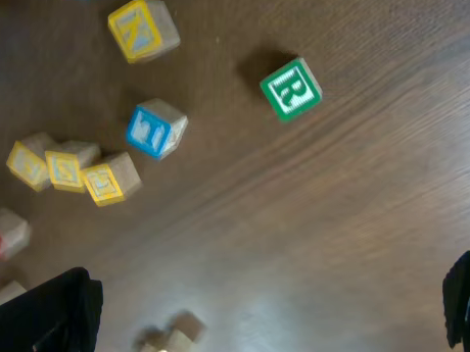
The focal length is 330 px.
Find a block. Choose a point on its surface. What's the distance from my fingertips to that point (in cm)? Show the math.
Where the fingertips would meet: at (254, 288), depth ≈ 9.5 cm
Block: at (141, 24), depth ≈ 22.0 cm
Ahead = object depth - fingertip depth = 22.0 - 9.5 = 12.5 cm
Right of the fingertips ≈ -7.6 cm
Down from the fingertips ≈ -13.0 cm
Straight-line distance = √(ahead² + right² + down²) = √(12.5² + (-7.6)² + (-13.0)²) = 19.6 cm
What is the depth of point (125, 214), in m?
0.323
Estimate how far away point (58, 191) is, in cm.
32.9
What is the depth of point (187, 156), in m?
0.285
